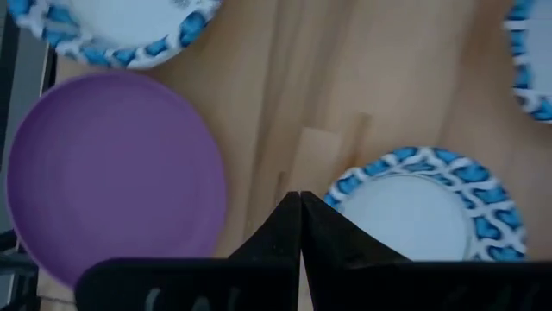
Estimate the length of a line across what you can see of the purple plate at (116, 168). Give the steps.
Real size ≈ 18.0 cm
Opposite edges: (7, 197), (217, 150)
Size in the image = √((217 − 7)² + (197 − 150)²) = 215 px
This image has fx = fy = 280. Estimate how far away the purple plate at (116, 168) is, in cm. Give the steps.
Depth = focal length × real size ÷ size in the image = 280 × 18.0 ÷ 215 = 23.4 cm
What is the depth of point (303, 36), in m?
0.281
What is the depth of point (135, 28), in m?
0.242
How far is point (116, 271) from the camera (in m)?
0.034
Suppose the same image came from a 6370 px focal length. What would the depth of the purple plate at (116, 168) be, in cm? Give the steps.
Depth = focal length × real size ÷ size in the image = 6370 × 18.0 ÷ 215 = 533.3 cm
